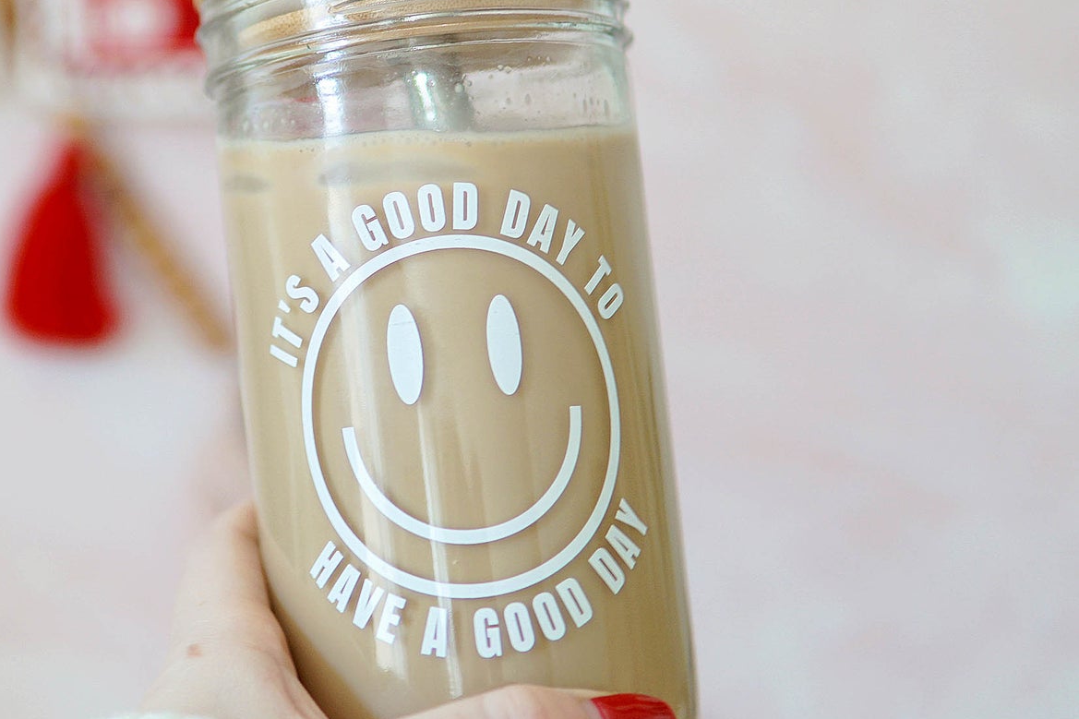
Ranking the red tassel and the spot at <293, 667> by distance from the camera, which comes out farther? The more distant is the red tassel.
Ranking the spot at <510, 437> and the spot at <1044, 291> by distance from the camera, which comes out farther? The more distant is the spot at <1044, 291>.
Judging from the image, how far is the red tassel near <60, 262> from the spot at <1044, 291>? About 36.2 cm apart.
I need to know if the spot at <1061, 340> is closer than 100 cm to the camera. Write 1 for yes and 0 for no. 1
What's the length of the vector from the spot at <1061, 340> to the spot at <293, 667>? It comes to 41.8 cm.
